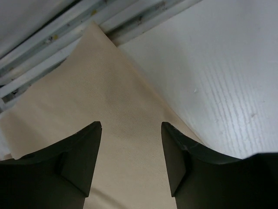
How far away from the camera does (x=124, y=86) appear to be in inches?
6.33

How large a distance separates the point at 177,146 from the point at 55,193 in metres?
0.061

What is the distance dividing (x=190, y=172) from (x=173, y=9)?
0.442ft

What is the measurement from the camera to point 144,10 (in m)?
0.154

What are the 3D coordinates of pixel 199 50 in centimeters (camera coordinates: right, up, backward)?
(4.9, 4.6, -13.9)

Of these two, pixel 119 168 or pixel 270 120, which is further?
pixel 119 168

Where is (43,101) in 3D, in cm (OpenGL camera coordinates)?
(-10.7, 0.6, -18.6)

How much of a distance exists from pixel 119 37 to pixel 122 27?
11 millimetres

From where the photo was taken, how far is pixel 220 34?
132 mm

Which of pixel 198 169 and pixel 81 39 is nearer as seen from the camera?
pixel 198 169

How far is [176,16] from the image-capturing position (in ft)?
0.441

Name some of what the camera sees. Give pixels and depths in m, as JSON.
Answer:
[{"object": "metal rail", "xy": [65, 39], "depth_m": 0.205}]

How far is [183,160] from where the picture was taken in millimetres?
80

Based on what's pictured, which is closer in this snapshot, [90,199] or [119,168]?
[119,168]

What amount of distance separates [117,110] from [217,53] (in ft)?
0.337

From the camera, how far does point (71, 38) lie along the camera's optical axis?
0.664 ft

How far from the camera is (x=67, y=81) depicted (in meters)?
0.174

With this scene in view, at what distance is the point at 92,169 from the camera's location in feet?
0.398
